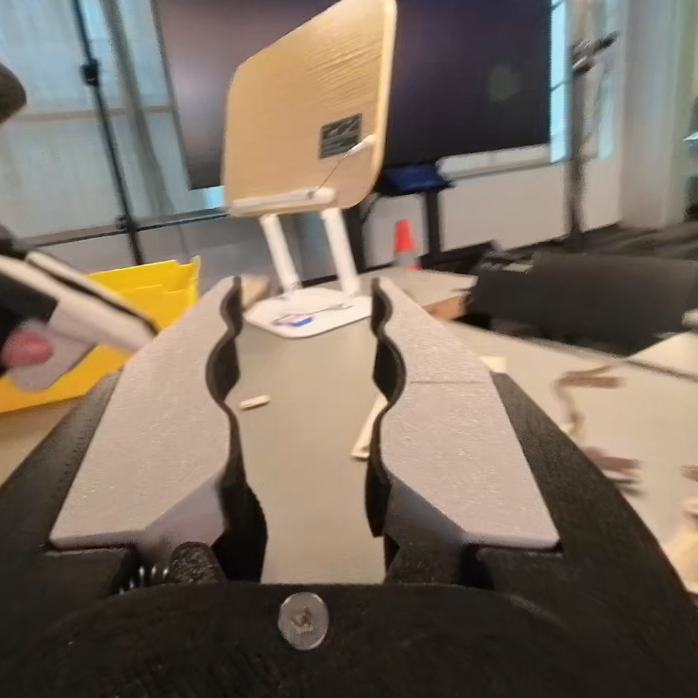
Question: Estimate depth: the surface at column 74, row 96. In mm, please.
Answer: 2235

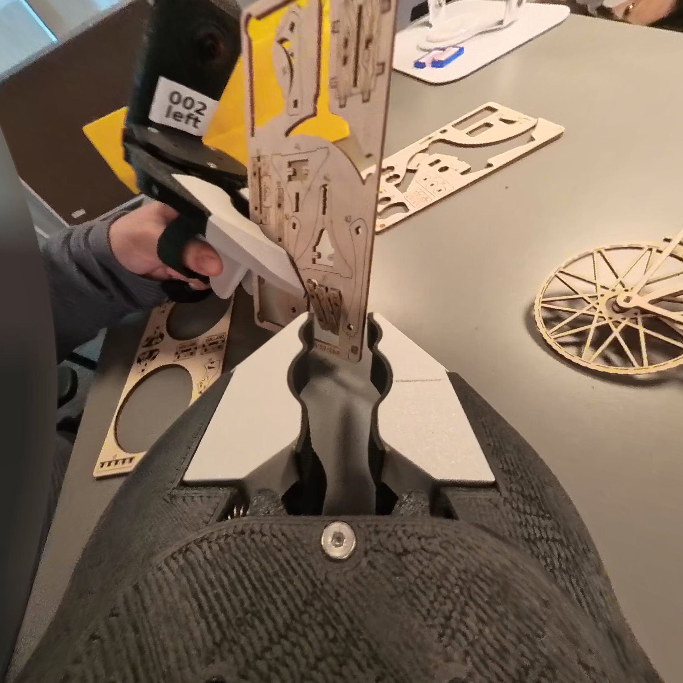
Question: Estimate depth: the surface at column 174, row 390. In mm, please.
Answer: 214

